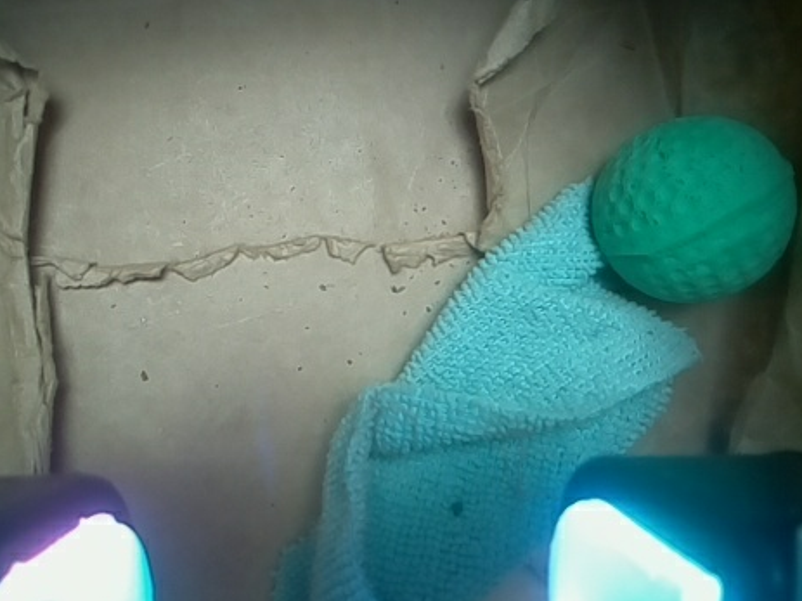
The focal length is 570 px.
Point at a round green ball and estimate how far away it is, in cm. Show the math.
Position in the image: (693, 203)
Edges: (592, 225), (795, 191)
Apparent size = sqrt((795 - 592)**2 + (225 - 191)**2) = 206 px
Real size ~ 3.9 cm
Depth = focal length * real size / apparent size = 570 * 3.9 / 206 = 10.8 cm
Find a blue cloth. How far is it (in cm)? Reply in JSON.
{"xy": [539, 373], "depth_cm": 12.1}
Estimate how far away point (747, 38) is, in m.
0.124
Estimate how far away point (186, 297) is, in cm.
12.8
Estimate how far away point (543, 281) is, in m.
0.127
